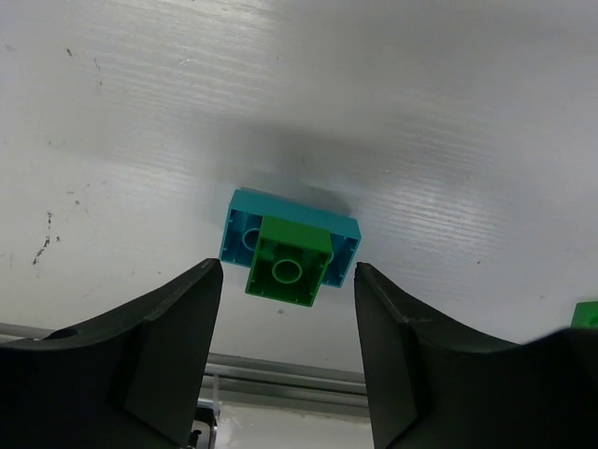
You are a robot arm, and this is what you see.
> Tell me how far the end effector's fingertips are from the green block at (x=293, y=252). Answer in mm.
13
